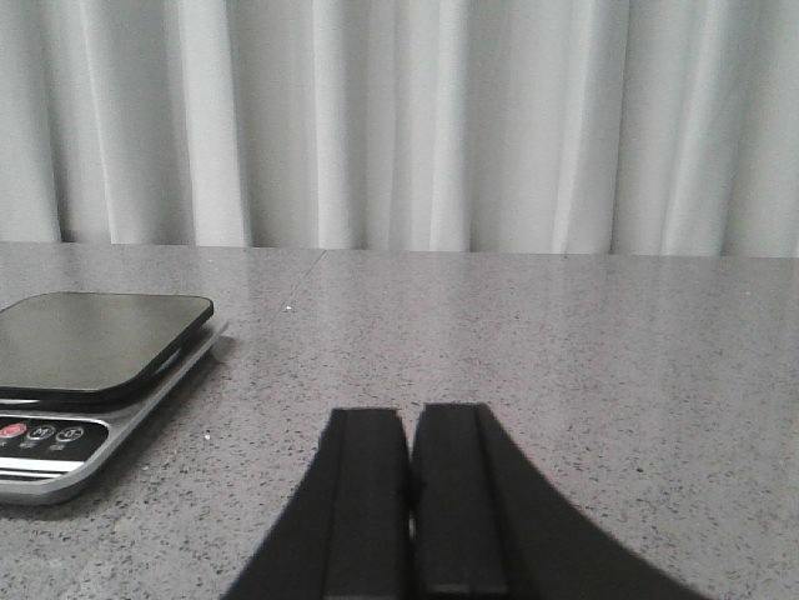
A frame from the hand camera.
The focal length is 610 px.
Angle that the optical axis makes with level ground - 19°
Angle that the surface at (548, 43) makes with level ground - 89°
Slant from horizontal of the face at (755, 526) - 0°
